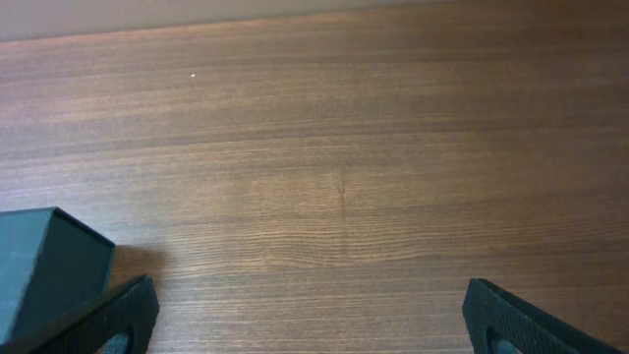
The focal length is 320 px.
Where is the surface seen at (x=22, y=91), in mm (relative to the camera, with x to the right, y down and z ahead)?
(-384, -112, 420)

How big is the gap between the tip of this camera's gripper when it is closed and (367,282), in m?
0.199

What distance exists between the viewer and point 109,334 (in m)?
0.074

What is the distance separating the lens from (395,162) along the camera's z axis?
0.343m

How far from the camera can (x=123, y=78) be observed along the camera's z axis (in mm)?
427

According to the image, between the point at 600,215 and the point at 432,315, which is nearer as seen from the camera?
the point at 432,315

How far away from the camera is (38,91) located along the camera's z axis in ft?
1.373

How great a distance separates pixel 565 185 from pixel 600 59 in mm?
226

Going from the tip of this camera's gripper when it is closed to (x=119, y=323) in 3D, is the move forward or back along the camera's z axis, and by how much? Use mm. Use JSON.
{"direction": "back", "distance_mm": 18}

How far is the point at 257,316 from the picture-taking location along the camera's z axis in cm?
26.7

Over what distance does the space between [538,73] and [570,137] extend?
10.5 cm

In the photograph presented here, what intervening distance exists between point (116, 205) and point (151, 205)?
3.8cm

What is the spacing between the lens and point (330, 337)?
0.257m

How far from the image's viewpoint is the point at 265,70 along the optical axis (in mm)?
426

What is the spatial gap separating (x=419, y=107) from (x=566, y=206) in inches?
7.10

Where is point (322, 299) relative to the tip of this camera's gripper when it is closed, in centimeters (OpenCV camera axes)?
(1.0, 7.1, 17.8)

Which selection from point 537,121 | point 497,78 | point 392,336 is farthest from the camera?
point 497,78

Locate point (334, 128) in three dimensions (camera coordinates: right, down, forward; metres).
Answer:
(0.027, -0.055, 0.370)

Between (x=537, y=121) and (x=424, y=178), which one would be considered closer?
(x=424, y=178)

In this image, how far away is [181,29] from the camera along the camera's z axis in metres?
0.479

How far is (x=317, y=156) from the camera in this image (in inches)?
13.77

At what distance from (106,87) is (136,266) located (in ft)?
0.862

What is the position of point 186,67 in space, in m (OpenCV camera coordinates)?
(-0.171, -0.149, 0.434)

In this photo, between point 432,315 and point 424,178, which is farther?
point 424,178

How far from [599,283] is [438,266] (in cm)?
13.4

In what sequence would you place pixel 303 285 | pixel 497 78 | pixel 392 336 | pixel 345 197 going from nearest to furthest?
1. pixel 392 336
2. pixel 303 285
3. pixel 345 197
4. pixel 497 78

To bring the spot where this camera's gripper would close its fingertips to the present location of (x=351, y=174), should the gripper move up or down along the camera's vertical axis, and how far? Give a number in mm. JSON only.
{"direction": "up", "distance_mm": 36}
